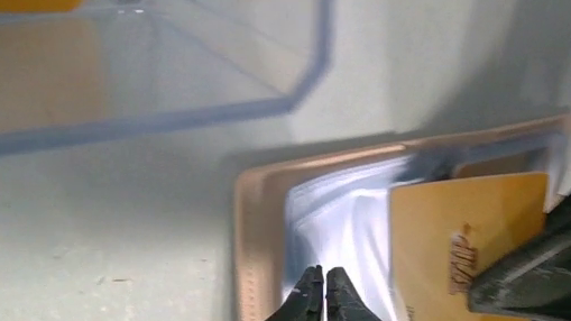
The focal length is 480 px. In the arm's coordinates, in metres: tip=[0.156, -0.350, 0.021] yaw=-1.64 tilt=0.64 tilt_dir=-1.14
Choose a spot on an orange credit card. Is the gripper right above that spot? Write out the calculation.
Orange credit card: at (457, 230)
Going straight down, the gripper lands at: (301, 257)
Gap right in the image ~ 0.055 m
Gap up in the image ~ -0.001 m
Image right, in the arm's axes = (cos(yaw), sin(yaw)) = (cos(-1.64), sin(-1.64)) = (-0.069, -0.998)
Image up, in the arm's axes = (-sin(yaw), cos(yaw)) = (0.998, -0.069)
Move = gap right * image right + gap up * image up = 0.055 * (-0.069, -0.998) + (-0.001) * (0.998, -0.069) = (-0.005, -0.055) m
Target = tip + move = (0.156, -0.350) + (-0.005, -0.055) = (0.151, -0.405) m
Length of the move = sqrt((-0.005)**2 + (-0.055)**2) = 0.055 m
Lined up (within 0.02 m)? 0.055 >= 0.02, so no
